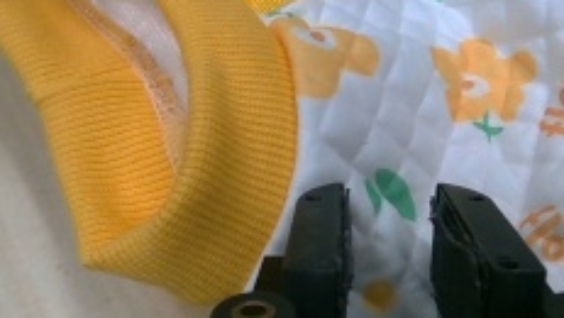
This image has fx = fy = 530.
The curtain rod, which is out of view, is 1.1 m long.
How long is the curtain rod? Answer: 1.1 m
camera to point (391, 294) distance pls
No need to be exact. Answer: Close to 0.09 meters.
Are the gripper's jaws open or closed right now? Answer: open
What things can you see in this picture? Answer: a quilted floral fabric item with yellow ribbed trim, a pale surface, black gripper jaws
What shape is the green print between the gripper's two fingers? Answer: It is shaped like a pair of pointed oval leaves.
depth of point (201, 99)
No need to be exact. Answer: Depth: 0.09 meters.
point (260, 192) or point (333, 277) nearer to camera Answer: Closer: point (333, 277)
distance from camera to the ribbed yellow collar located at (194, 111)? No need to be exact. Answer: About 0.09 meters.
